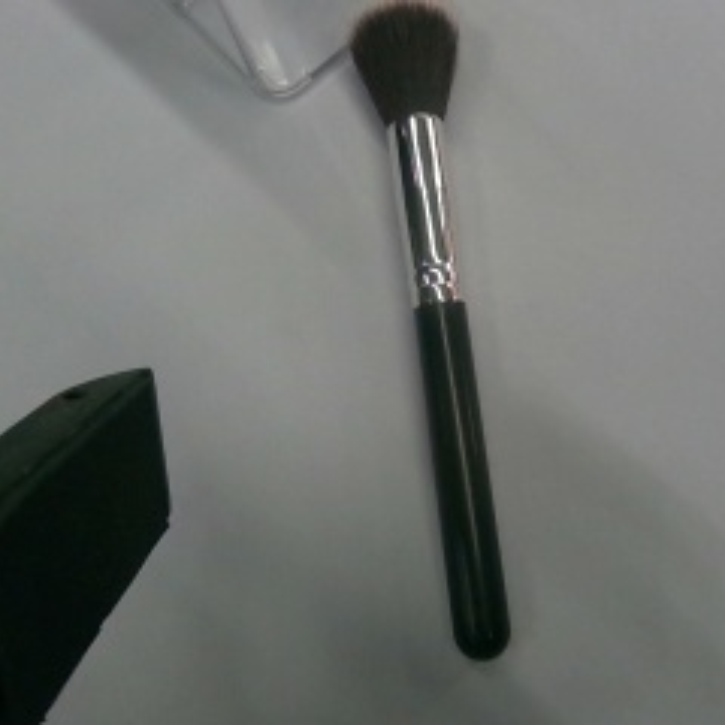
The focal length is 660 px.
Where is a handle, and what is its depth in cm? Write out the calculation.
Location: (469, 530)
Edge pixels: (438, 303), (485, 657)
Size in pixels = sqrt((485 - 438)**2 + (657 - 303)**2) = 357 px
Real size ~ 7.5 cm
Distance = focal length * real size / size in pixels = 660 * 7.5 / 357 = 13.9 cm
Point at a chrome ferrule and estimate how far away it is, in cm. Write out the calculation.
Location: (415, 143)
Edge pixels: (401, 212), (449, 207)
Size in pixels = sqrt((449 - 401)**2 + (212 - 207)**2) = 48 px
Real size ~ 1.2 cm
Distance = focal length * real size / size in pixels = 660 * 1.2 / 48 = 16.5 cm
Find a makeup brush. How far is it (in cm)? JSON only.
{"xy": [403, 46], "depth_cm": 16.2}
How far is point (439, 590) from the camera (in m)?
0.142
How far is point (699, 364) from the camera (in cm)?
15.0
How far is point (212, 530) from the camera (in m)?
0.147
